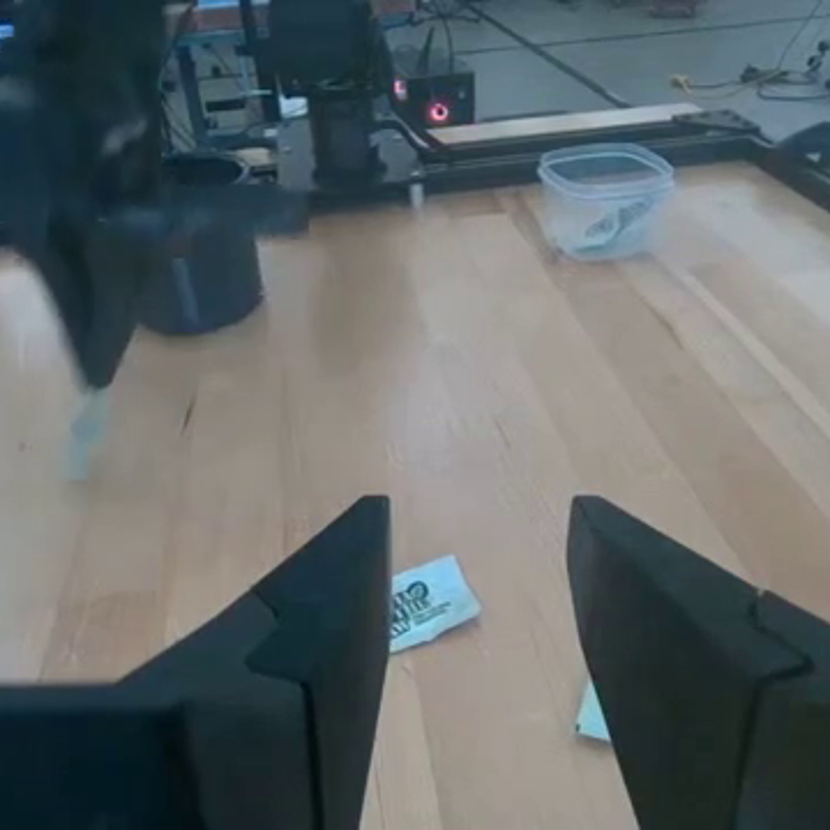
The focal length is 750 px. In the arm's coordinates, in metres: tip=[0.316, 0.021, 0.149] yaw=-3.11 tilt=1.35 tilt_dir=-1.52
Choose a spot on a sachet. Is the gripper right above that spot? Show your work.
Sachet: pixel (425, 605)
Going straight down, the gripper lands: below the picture
Error right in the picture ≈ -0.020 m
Error up in the picture ≈ 0.127 m
Picture right, in the arm's axes = (cos(yaw), sin(yaw)) = (cos(-3.11), sin(-3.11)) = (-1.000, -0.032)
Picture up, in the arm's axes = (-sin(yaw), cos(yaw)) = (0.032, -1.000)
Move = error right · picture right + error up · picture up = -0.020 · (-1.000, -0.032) + 0.127 · (0.032, -1.000) = (0.024, -0.126) m
Goal = tip + move = (0.316, 0.021) + (0.024, -0.126) = (0.340, -0.105) m
Distance to move = √(0.024² + (-0.126)²) = 0.128 m
Lined up (within 0.02 m)? 0.128 ≥ 0.02, so no
